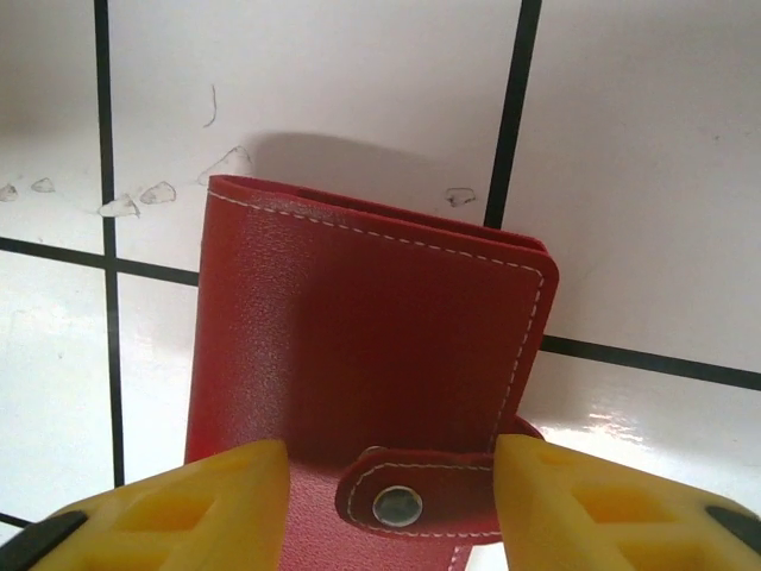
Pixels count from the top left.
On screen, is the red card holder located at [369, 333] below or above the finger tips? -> Above.
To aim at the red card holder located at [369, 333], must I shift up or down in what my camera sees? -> Up.
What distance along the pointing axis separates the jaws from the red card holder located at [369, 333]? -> Approx. 0.9 centimeters.
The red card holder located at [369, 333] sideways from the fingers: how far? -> Left: 0.4 centimeters.
